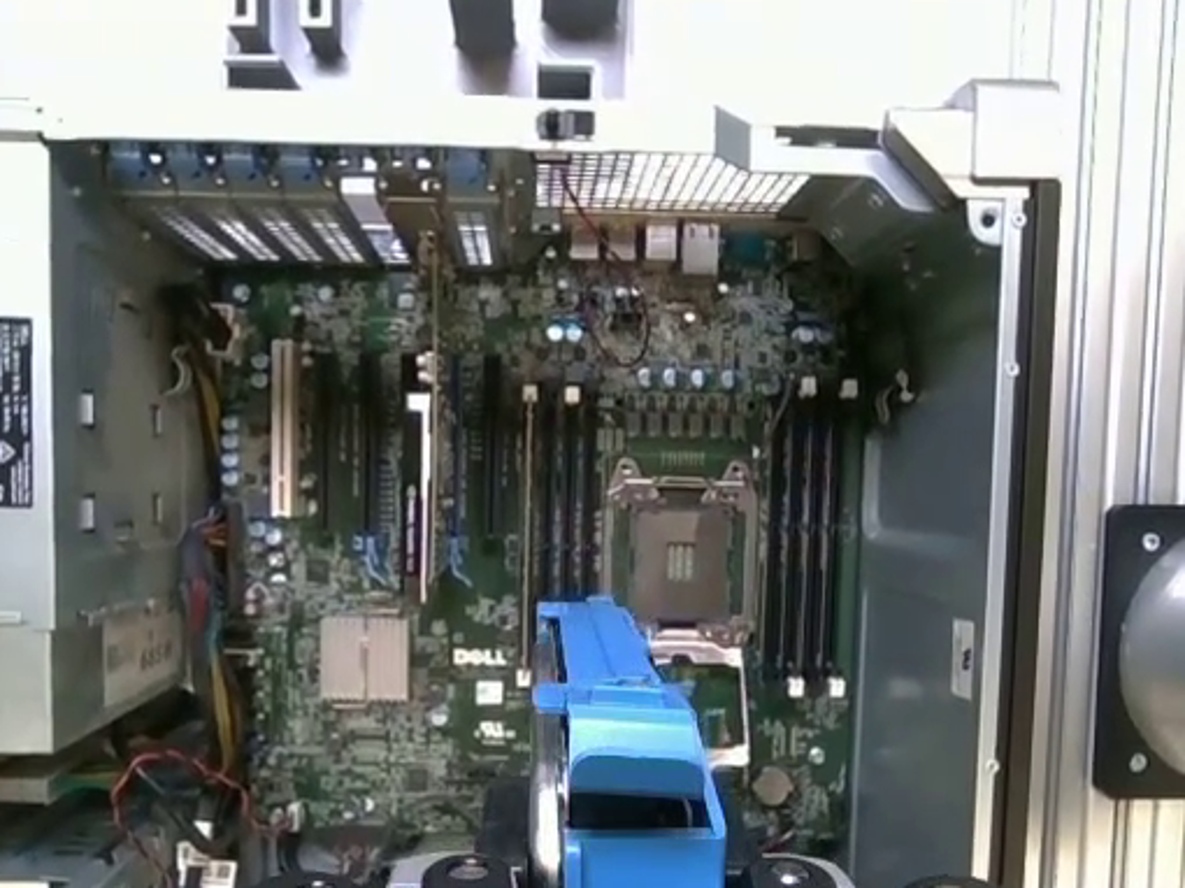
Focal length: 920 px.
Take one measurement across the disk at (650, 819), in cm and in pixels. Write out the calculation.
Real size ≈ 2.8 cm
Endpoints: (530, 819), (723, 819)
Size in the image = 723 − 530 = 193 px
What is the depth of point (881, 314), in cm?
43.5
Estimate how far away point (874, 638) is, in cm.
45.1
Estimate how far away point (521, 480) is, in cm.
45.7
